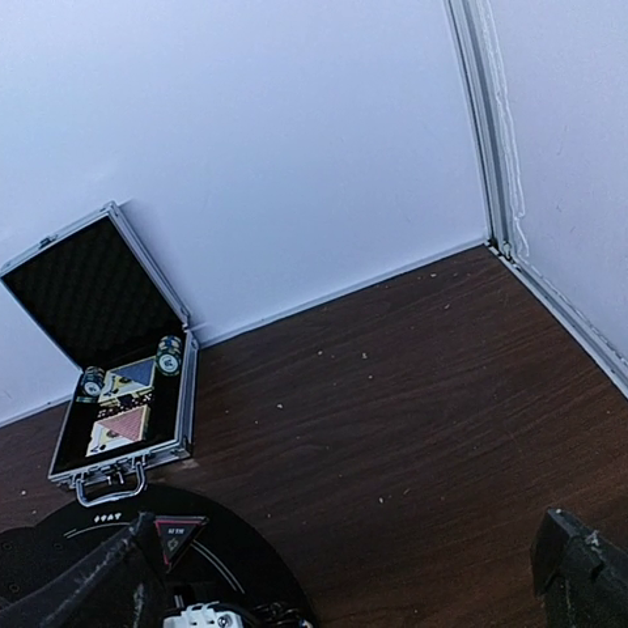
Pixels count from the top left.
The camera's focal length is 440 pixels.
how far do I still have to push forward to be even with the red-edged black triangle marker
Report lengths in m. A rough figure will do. 0.20 meters
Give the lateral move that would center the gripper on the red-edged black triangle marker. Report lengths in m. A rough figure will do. Left 0.17 meters
